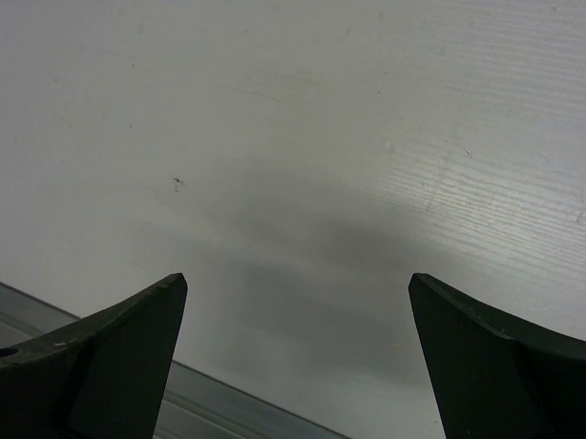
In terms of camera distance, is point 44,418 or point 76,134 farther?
point 76,134

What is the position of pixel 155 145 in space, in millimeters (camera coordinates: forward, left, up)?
(255, 93, 50)

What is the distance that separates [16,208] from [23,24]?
0.459 feet

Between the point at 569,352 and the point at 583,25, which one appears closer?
the point at 569,352

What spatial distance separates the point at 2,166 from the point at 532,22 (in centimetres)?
37.0

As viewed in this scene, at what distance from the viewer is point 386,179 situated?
0.21 metres

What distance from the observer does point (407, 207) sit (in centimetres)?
20.8

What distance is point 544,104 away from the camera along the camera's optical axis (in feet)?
0.62

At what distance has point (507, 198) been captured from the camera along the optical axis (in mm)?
194

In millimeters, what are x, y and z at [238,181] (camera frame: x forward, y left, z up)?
(237, 34, 24)

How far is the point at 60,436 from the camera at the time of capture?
74mm

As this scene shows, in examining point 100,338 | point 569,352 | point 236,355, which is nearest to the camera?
point 569,352

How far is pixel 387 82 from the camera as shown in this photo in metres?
0.21

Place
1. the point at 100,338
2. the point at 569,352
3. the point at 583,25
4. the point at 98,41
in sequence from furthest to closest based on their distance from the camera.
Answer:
the point at 98,41 > the point at 583,25 > the point at 100,338 > the point at 569,352

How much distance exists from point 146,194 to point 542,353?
0.24 metres

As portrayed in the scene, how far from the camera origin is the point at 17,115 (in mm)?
290

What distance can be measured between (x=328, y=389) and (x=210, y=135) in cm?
17.3

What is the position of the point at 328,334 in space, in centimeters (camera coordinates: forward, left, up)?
(22.1, -2.1, -6.8)

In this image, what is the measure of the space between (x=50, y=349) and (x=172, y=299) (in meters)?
0.06

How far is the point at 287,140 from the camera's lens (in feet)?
0.75

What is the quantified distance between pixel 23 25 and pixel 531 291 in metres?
0.39

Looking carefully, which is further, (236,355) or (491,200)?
(236,355)

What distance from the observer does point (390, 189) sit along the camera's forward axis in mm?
211
